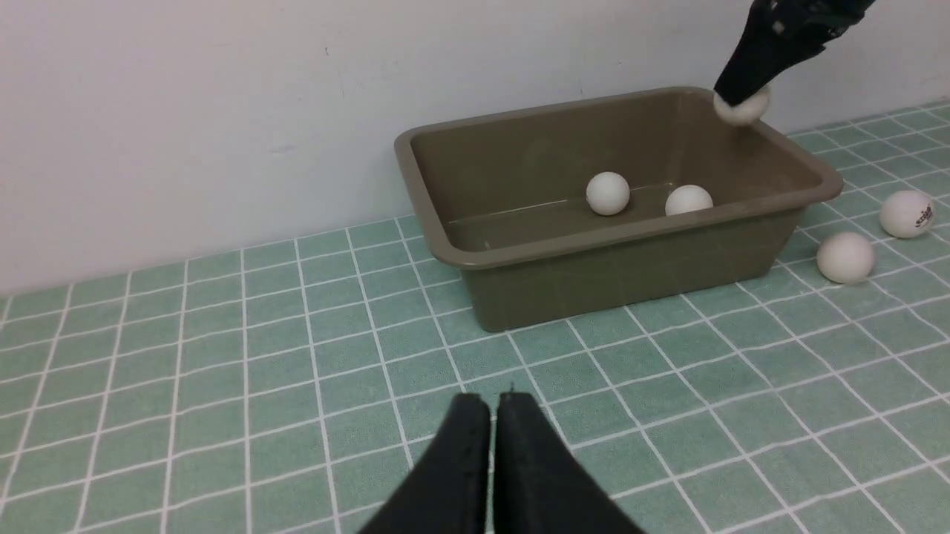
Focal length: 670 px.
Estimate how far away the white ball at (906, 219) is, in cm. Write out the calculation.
Real span ≈ 4.1 cm
Endpoints: (906, 190), (906, 238)
Apparent span = 238 - 190 = 48 px
Depth = focal length * real span / apparent span = 670 * 4.1 / 48 = 57.2 cm
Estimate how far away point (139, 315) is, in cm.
54.5
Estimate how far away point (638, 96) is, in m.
0.621
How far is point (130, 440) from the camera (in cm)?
43.6
